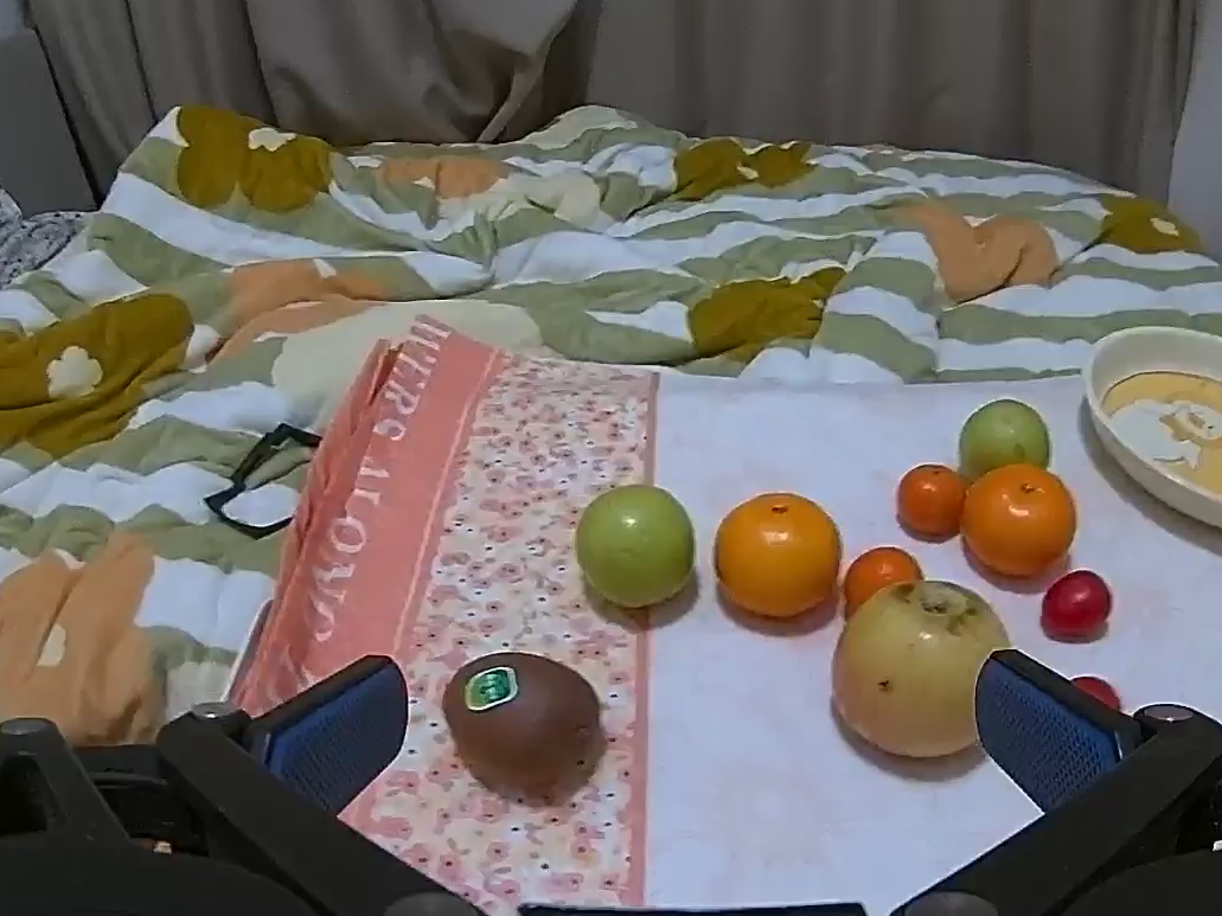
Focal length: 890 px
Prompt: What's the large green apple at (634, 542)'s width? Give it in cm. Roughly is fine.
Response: 5

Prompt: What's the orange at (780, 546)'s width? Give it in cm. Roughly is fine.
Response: 6

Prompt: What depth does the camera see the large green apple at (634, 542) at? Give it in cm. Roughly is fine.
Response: 39

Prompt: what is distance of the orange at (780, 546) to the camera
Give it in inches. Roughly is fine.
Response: 15

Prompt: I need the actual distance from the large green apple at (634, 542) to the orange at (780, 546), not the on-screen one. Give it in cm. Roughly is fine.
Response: 6

